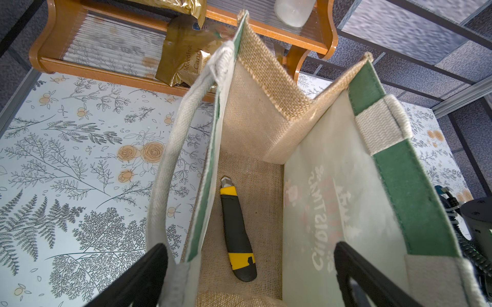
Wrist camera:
[INFO] forward gap from the gripper tips along the gripper's axis to the black-and-yellow knife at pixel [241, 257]: 11cm
[INFO] Gripper-view vertical move to the black-and-yellow knife: Down
[INFO] the black-and-yellow knife left or right of hand: Left
